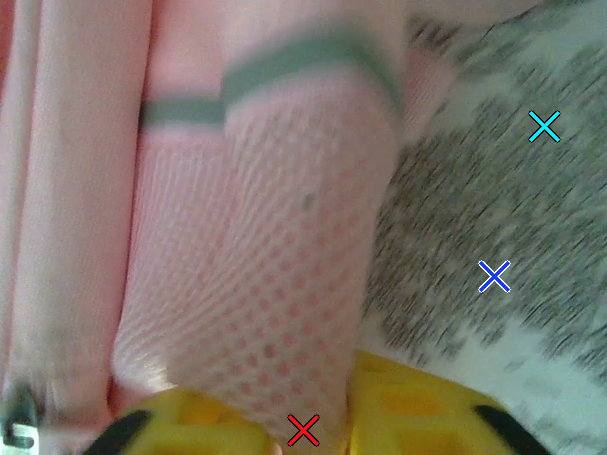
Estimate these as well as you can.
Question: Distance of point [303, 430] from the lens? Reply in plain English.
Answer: It's about 0.072 m away.

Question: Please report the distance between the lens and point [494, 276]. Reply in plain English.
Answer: That's 0.127 m.

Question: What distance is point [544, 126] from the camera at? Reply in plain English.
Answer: 0.122 m, roughly.

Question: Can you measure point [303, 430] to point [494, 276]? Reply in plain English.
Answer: I get 0.089 m.

